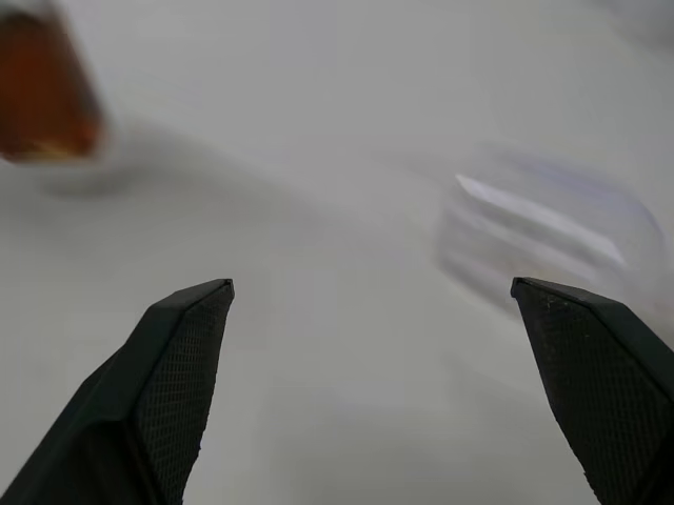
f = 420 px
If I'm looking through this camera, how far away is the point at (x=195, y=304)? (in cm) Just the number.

8.0

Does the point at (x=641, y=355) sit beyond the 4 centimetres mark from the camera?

Yes

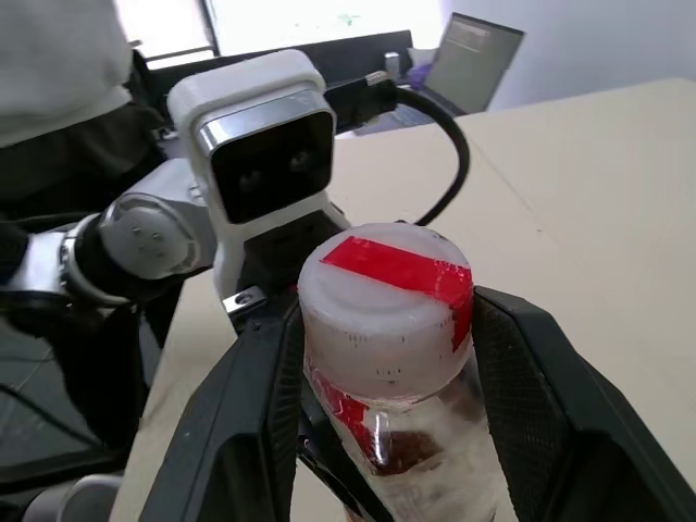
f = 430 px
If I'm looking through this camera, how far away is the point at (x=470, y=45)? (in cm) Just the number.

97.6

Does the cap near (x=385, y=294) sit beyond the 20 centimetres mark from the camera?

No

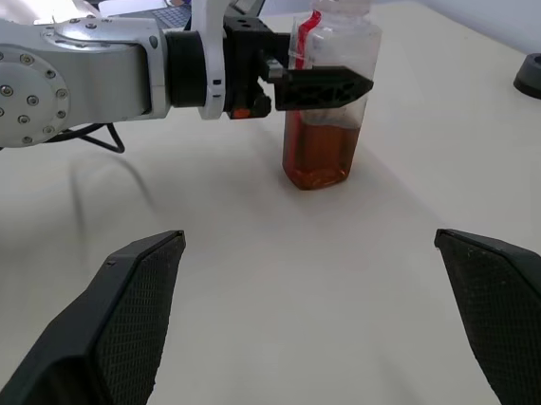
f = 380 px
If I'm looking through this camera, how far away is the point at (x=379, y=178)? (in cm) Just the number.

34.0

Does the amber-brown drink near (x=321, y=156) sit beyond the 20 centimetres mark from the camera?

Yes

